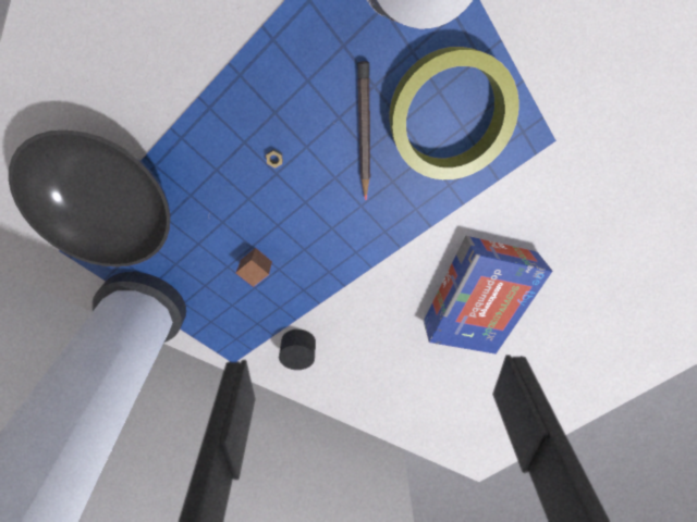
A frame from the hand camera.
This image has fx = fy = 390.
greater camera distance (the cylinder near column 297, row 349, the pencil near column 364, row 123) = cylinder
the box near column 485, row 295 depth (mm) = 383
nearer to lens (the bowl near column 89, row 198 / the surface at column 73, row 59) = surface at column 73, row 59
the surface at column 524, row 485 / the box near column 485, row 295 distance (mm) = 2444
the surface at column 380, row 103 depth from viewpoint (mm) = 312
